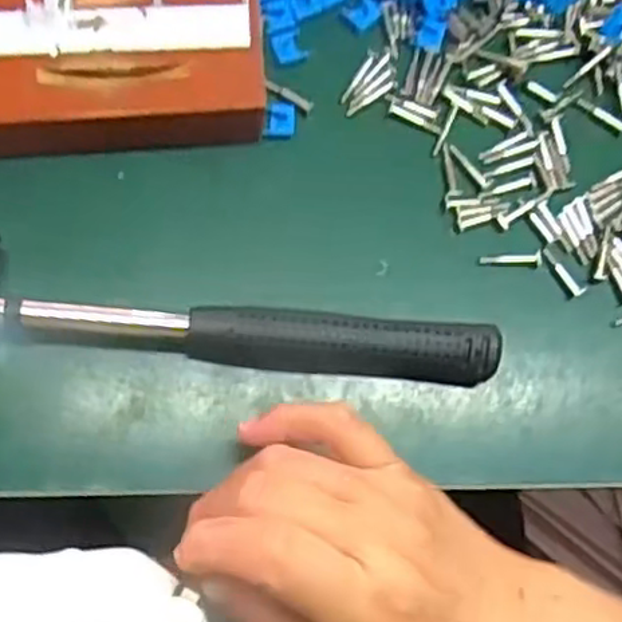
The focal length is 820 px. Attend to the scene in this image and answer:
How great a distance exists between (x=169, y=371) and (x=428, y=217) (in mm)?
135

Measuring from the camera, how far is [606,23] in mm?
423

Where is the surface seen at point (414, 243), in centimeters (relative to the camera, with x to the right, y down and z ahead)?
(4.5, -2.8, 38.7)

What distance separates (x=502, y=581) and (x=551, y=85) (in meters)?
0.23

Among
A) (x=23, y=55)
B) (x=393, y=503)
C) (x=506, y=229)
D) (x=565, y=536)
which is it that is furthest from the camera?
(x=565, y=536)

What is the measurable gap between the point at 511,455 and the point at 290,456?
12.1 cm

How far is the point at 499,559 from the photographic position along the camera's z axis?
0.32 metres

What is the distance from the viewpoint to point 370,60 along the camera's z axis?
40.8 centimetres

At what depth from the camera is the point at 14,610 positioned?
0.25m

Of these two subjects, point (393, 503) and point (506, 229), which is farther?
point (506, 229)

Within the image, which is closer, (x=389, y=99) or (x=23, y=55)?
(x=23, y=55)

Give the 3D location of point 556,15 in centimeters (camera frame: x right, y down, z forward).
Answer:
(10.9, -13.1, 42.1)

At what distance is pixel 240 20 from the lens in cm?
37.3

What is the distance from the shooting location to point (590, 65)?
16.54 inches

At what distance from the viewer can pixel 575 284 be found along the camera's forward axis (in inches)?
15.43

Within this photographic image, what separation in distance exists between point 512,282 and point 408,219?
54 millimetres

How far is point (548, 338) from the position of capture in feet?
1.27

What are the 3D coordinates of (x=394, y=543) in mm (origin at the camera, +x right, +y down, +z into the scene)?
(28, 80, 277)

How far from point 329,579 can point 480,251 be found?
0.19 meters

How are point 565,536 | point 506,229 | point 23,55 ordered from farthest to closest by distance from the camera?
point 565,536 > point 506,229 > point 23,55

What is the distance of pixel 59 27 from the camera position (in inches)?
14.22

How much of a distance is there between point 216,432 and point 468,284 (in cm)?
13.0

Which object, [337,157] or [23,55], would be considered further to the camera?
[337,157]
